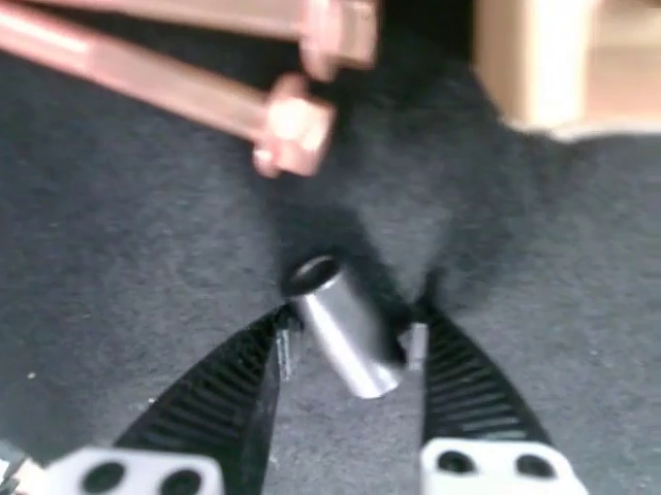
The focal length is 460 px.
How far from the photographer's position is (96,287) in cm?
13.3

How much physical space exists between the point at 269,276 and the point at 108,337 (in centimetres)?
5.9

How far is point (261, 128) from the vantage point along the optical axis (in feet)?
0.311

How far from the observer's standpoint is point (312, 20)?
8.0 cm

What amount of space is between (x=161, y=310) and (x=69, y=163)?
0.047 metres

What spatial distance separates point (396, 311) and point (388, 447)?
58mm

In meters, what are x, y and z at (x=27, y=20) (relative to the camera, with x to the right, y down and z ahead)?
(-0.062, -0.045, 0.091)

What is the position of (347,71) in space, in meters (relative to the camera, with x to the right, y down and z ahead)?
(0.001, -0.035, 0.094)

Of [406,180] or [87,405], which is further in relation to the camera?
[87,405]

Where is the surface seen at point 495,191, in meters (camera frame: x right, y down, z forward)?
(0.034, -0.013, 0.104)

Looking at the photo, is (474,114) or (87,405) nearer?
(474,114)

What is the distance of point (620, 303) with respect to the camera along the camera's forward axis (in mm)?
115

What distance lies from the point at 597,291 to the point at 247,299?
0.090 metres

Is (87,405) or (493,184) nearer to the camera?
(493,184)

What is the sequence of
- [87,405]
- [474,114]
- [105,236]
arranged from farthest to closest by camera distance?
[87,405] → [105,236] → [474,114]

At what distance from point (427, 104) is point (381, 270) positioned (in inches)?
1.67

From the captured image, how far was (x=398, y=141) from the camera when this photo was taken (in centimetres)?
10.0

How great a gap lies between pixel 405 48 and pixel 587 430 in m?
0.121

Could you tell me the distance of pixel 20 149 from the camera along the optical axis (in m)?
0.113

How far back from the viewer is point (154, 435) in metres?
0.084

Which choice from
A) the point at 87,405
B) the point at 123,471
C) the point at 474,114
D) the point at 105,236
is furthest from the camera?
the point at 87,405

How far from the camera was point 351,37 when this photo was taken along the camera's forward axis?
3.24 inches

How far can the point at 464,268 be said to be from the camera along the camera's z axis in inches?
4.52
